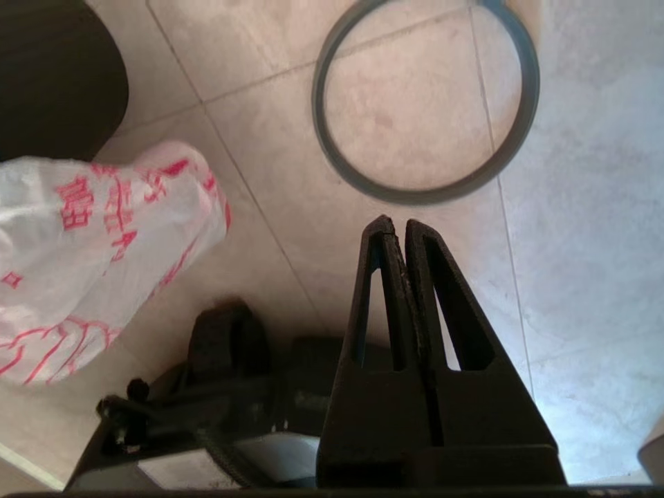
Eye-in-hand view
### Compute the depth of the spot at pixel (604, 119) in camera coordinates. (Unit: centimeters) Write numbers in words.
fifty-one centimetres

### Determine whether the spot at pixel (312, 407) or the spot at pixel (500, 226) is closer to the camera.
the spot at pixel (312, 407)

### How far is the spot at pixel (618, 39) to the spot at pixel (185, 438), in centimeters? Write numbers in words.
sixty-three centimetres

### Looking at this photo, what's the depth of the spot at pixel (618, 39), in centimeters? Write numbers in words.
forty-six centimetres

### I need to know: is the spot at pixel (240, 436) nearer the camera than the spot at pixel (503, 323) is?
yep

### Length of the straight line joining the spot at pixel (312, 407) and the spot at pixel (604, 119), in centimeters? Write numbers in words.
forty-eight centimetres

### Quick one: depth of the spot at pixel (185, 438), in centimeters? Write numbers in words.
forty-seven centimetres

